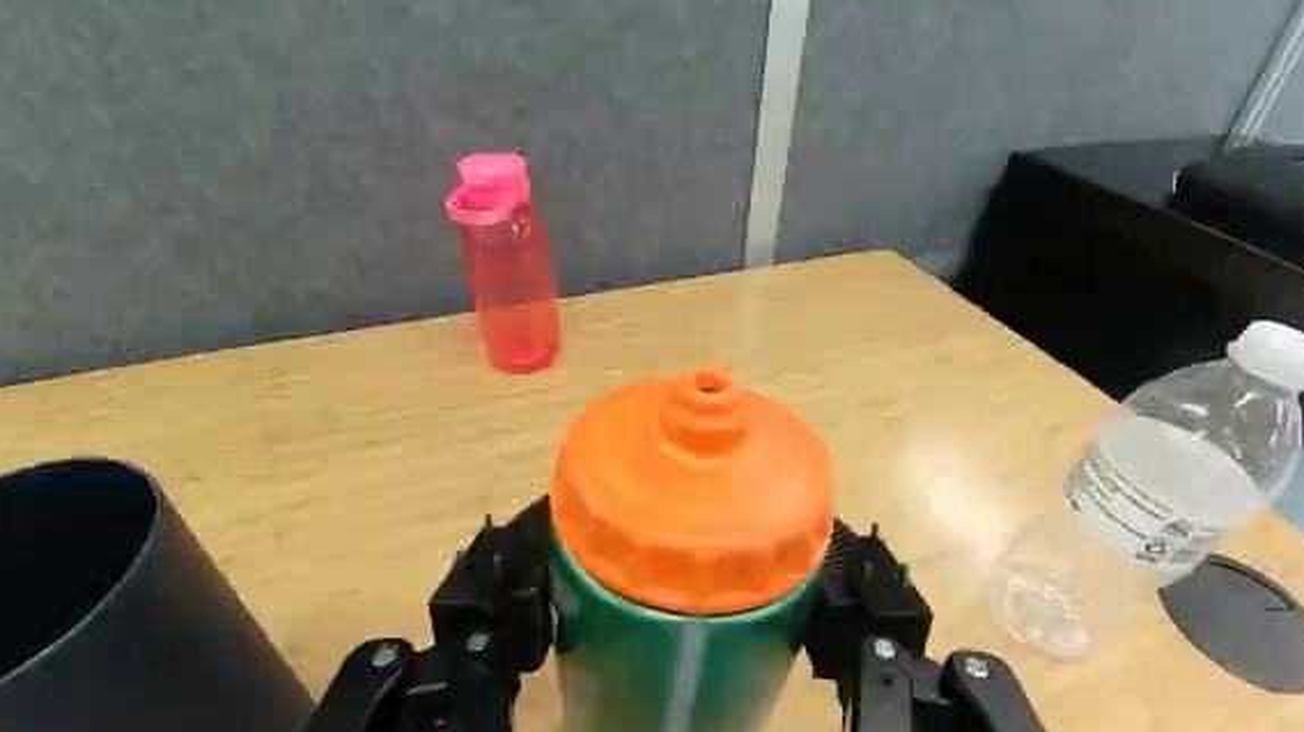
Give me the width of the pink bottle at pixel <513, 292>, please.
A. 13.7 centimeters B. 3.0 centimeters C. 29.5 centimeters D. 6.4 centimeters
D
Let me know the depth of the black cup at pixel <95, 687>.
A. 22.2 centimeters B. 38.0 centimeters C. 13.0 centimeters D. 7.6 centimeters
C
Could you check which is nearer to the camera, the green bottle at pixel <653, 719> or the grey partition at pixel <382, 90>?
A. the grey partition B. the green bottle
B
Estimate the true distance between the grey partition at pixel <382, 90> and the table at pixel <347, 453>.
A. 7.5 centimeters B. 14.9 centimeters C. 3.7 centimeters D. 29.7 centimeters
D
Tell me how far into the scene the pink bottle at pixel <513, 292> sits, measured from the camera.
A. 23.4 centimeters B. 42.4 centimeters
B
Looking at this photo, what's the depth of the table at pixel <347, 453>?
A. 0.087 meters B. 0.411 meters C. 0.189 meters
B
